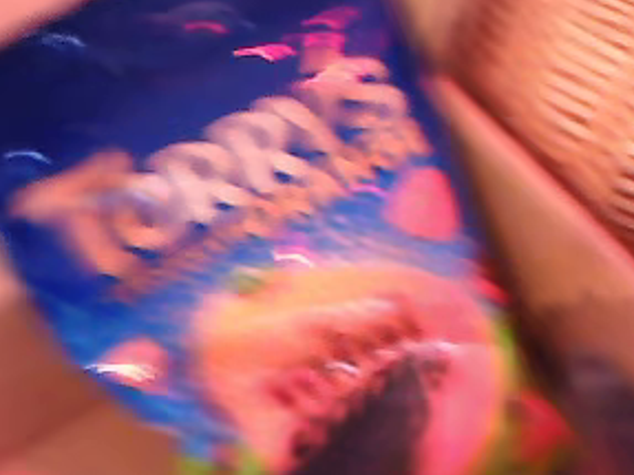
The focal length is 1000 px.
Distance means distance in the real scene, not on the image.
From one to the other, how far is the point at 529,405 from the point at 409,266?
4.8 cm

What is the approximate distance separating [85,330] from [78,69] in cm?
5.6

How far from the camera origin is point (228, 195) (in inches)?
9.05

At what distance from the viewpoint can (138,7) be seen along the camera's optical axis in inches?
8.78

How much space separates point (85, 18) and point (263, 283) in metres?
0.069

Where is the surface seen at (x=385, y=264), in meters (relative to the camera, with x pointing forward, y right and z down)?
(0.240, 0.016, 0.006)

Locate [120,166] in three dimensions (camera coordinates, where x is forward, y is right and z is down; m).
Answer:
(0.224, -0.042, -0.015)

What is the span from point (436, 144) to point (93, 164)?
79mm

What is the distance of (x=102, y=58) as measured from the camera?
0.222m

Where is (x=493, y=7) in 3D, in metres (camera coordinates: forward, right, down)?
(0.257, 0.046, -0.061)

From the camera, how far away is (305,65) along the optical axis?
0.764ft

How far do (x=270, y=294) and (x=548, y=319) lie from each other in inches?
3.17

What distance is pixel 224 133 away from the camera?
229mm

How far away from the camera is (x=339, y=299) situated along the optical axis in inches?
9.34

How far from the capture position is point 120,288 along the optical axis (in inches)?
8.90

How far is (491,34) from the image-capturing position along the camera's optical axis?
261mm

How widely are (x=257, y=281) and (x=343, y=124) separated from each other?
0.136 ft

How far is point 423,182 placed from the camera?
24.2 cm
